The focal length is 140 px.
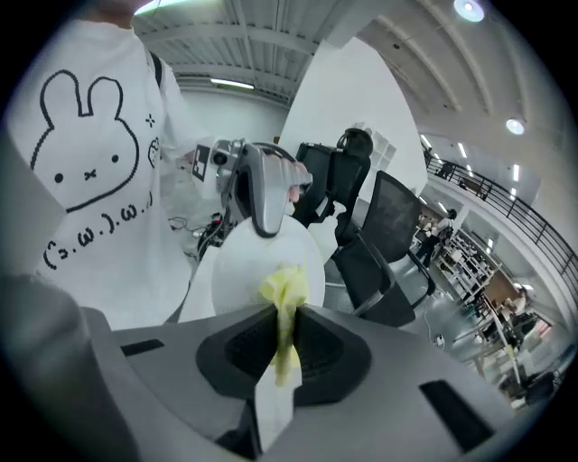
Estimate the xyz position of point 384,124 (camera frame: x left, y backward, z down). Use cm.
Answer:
(-182.1, -184.5, -213.6)

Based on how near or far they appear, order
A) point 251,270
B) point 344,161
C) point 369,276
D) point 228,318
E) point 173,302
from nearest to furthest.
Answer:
point 228,318 < point 251,270 < point 173,302 < point 369,276 < point 344,161

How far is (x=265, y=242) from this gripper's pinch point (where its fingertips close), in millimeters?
52

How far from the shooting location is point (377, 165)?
229.9cm

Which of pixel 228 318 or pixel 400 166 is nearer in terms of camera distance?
pixel 228 318

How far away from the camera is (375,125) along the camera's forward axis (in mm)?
1852

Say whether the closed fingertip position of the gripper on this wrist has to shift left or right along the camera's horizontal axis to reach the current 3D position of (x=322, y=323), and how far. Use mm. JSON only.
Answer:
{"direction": "right", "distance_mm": 27}

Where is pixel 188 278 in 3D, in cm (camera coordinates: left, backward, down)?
(29.8, -34.0, 12.5)

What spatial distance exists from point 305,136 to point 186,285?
216.2cm

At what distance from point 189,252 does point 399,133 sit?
163.80 inches

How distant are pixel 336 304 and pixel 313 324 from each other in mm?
1250

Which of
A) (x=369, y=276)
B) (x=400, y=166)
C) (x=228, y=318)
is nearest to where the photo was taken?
(x=228, y=318)

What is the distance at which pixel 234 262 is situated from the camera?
10.5 centimetres

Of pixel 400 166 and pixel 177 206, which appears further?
pixel 400 166

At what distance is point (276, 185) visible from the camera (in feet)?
0.419

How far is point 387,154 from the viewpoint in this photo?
2191 millimetres

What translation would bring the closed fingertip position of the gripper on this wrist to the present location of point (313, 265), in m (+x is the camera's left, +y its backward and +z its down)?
(-0.037, -0.057, -0.017)

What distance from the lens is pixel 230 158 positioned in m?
0.154

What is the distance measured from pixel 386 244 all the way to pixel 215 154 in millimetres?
904

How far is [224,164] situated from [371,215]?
72.6cm

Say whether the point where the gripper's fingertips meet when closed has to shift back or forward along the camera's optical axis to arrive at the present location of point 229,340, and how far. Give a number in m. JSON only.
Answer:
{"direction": "back", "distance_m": 0.052}

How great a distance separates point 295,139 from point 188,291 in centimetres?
200.3

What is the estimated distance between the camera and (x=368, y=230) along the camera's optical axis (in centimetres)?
67.2

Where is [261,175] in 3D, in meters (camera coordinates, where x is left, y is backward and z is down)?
(0.026, -0.122, -0.058)

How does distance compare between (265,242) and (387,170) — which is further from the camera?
(387,170)

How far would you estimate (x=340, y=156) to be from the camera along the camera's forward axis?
84.0 centimetres

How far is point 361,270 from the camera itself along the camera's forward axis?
2.389ft
